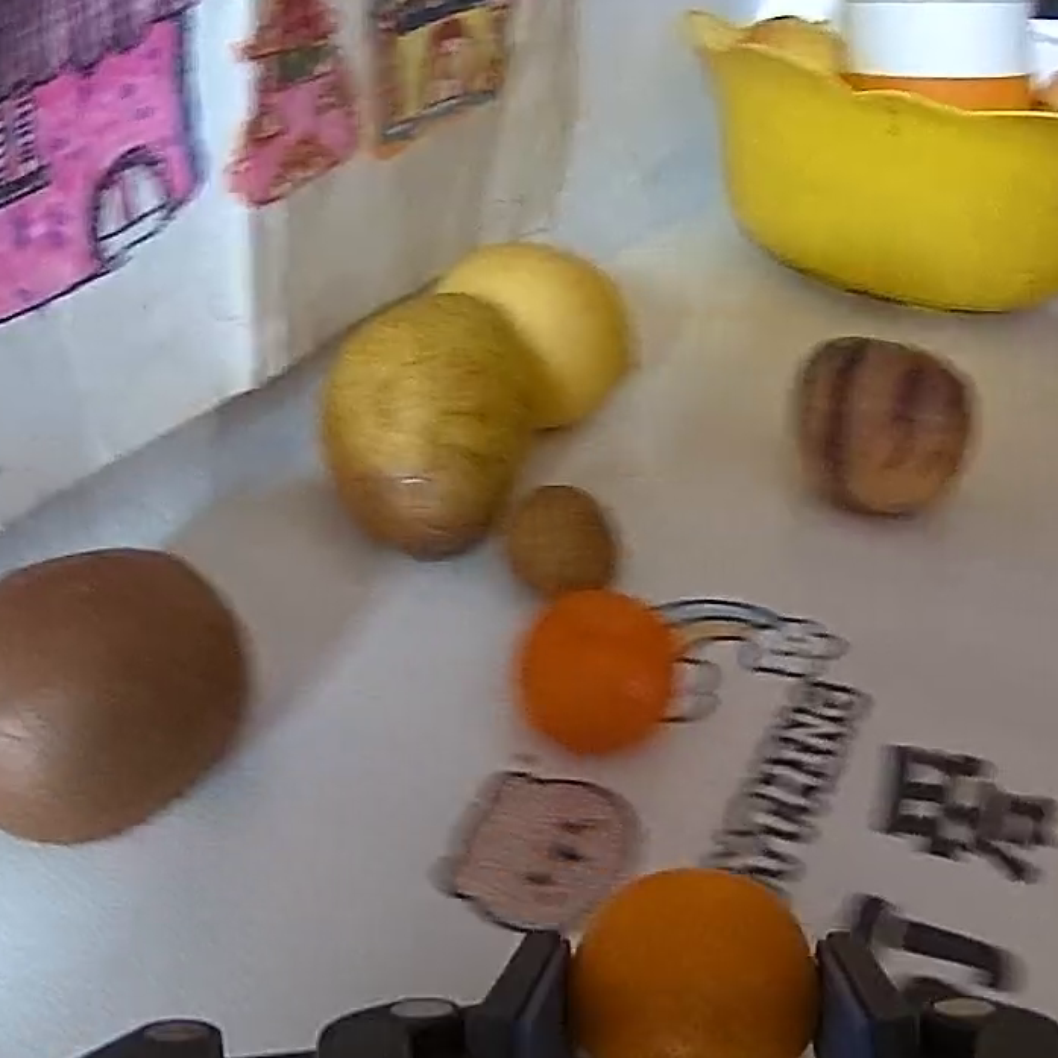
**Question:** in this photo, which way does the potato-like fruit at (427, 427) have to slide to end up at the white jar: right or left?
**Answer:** right

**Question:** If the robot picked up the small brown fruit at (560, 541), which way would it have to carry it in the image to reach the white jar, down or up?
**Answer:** up

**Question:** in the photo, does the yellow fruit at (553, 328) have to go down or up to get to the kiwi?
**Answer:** down

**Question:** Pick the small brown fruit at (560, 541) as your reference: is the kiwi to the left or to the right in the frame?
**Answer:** left

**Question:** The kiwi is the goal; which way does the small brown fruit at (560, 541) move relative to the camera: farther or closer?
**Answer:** closer

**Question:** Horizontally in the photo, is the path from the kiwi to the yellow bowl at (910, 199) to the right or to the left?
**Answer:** right

